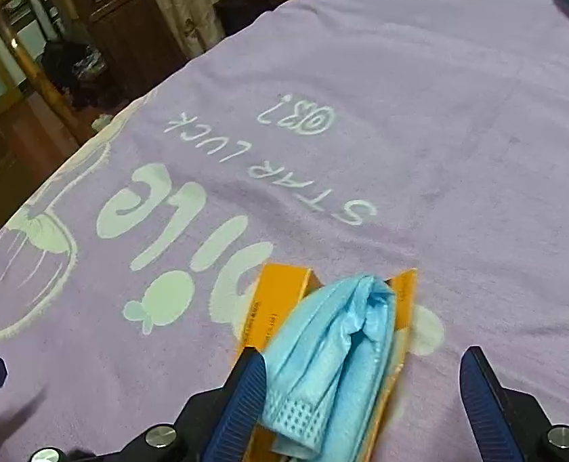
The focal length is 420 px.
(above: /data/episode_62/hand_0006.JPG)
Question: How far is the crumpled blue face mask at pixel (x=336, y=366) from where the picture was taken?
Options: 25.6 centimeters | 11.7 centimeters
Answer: 11.7 centimeters

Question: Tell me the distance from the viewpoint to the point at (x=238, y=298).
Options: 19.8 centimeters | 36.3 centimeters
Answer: 19.8 centimeters

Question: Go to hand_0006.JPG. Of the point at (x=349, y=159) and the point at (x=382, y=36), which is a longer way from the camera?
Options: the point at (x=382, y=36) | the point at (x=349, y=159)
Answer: the point at (x=382, y=36)

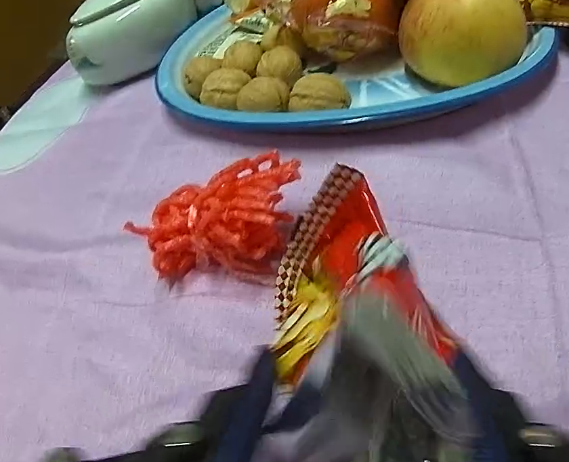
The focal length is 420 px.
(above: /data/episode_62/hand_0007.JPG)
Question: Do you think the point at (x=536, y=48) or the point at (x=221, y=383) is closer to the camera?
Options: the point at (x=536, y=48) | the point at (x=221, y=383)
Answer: the point at (x=221, y=383)

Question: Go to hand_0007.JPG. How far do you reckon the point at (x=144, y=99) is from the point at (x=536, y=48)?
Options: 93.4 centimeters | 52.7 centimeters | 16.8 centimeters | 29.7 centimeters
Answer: 29.7 centimeters

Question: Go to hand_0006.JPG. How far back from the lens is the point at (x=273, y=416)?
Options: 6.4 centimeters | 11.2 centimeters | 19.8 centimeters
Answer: 11.2 centimeters

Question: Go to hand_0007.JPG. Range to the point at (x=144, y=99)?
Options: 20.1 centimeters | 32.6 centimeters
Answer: 32.6 centimeters

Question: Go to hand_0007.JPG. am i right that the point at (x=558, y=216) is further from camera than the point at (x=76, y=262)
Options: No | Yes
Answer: No

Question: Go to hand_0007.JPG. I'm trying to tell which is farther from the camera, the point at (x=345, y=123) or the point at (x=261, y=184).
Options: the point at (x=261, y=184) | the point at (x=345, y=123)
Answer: the point at (x=345, y=123)

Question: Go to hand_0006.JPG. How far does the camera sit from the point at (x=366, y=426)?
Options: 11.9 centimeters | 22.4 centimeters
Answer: 11.9 centimeters

